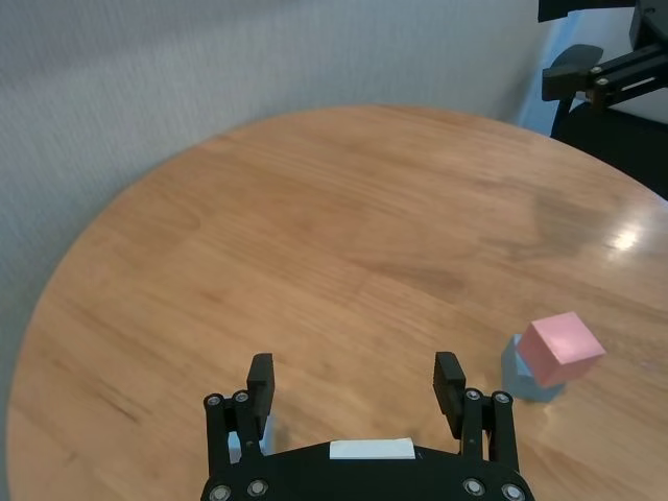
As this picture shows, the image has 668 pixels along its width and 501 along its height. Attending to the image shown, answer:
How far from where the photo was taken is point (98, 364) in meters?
0.292

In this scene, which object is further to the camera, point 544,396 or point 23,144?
point 23,144

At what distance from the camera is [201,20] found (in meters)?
0.420

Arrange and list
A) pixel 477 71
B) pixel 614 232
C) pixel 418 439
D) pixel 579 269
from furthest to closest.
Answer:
1. pixel 477 71
2. pixel 614 232
3. pixel 579 269
4. pixel 418 439

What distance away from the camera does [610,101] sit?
22.5cm

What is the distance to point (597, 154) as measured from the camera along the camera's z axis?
1.032m

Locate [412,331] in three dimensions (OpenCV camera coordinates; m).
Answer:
(0.063, 0.058, 0.309)

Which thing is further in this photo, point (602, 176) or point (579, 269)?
point (602, 176)

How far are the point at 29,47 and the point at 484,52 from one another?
87.7cm

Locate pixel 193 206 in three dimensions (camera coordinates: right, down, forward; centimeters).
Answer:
(-13.7, -4.9, 41.2)

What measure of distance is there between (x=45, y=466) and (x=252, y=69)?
1.441ft

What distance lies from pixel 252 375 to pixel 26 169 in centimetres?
35.0

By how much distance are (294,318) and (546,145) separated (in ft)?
1.222

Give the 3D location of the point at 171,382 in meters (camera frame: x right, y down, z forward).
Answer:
(-0.109, 0.088, 0.282)

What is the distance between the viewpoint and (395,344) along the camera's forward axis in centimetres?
30.1

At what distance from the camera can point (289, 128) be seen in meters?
0.513

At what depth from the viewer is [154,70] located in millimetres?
412

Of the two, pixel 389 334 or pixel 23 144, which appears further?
pixel 23 144

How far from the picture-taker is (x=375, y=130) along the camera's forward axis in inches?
19.92

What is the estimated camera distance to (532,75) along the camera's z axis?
3.972ft

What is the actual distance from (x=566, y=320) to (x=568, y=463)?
3.39 inches

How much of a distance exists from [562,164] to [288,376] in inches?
15.03

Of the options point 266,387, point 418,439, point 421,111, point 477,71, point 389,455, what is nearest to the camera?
point 389,455
